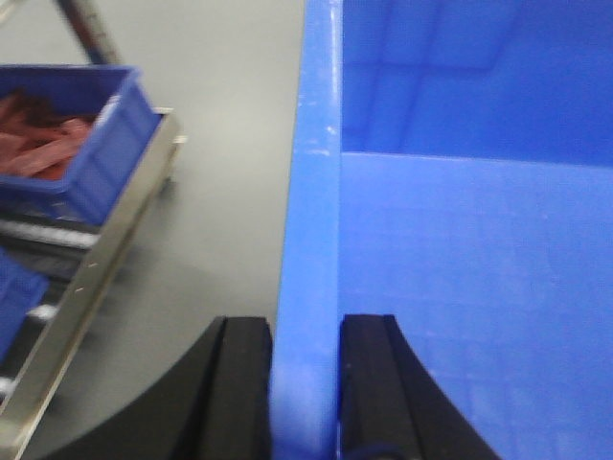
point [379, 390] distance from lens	3.5 inches
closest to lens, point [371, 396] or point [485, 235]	point [371, 396]
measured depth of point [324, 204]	5.7 inches
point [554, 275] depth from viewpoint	11.8 inches
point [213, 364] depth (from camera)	3.7 inches
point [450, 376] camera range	10.6 inches
